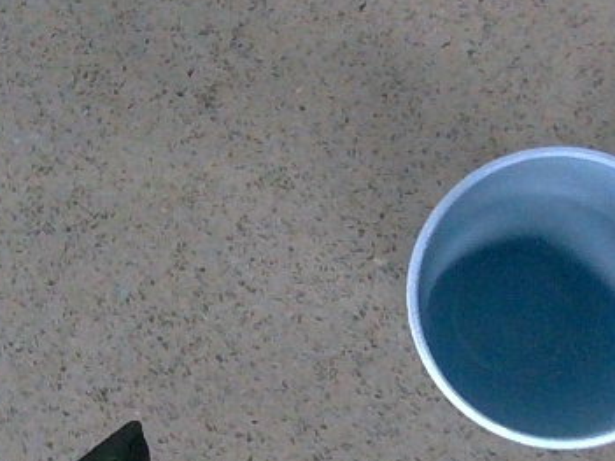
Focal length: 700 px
Of point [102, 234] and point [414, 442], the shallower in depth is point [414, 442].
In camera coordinates, point [239, 440] has a depth of 277 millimeters.
Point [160, 412] has a depth from the camera of 285 millimeters.
The camera sees point [430, 186] at a depth of 291 millimeters.
